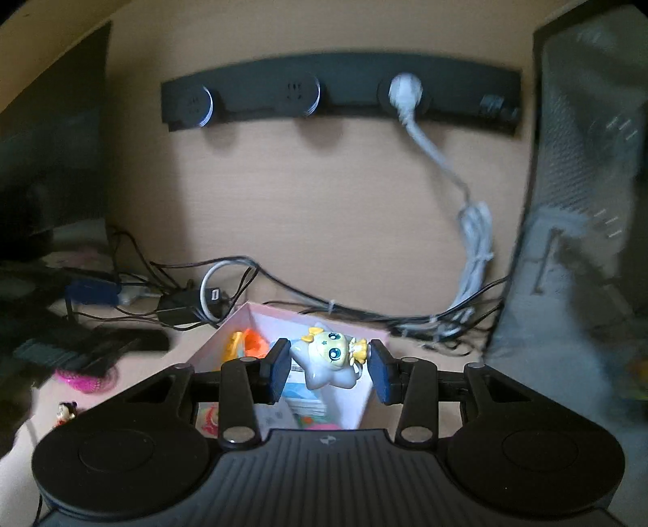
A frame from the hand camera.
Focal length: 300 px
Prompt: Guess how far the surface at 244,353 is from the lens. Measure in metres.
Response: 0.369 metres

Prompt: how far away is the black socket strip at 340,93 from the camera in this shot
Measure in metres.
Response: 0.308 metres

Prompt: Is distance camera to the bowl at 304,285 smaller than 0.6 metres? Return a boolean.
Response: not visible

